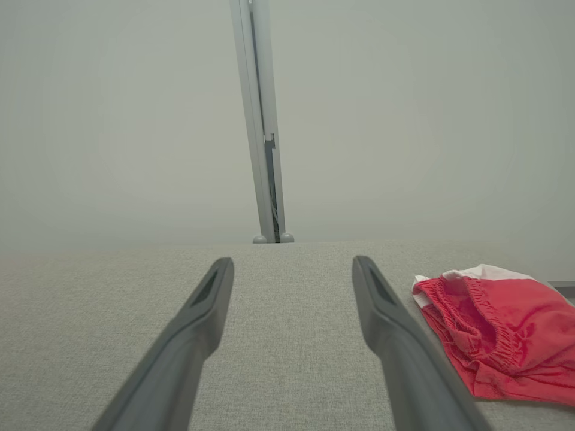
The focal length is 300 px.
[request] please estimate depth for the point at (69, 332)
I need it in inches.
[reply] 12
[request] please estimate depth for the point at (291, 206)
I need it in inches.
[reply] 31
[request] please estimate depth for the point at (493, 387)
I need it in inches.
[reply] 9
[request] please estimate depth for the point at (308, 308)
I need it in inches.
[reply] 13
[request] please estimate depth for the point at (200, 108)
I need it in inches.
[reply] 27
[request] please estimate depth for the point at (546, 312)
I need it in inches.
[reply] 10
